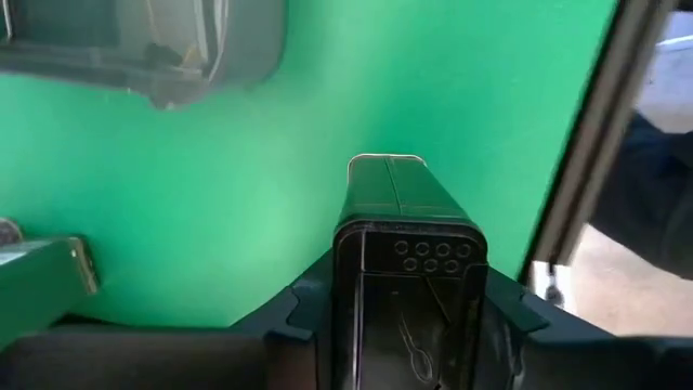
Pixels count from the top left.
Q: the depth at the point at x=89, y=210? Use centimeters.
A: 21.4
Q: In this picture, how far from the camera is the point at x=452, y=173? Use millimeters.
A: 185
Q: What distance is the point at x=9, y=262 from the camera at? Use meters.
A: 0.179
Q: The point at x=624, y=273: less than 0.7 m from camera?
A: no
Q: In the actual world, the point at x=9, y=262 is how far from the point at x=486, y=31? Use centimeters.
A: 26.5
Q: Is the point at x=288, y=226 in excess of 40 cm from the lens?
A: no
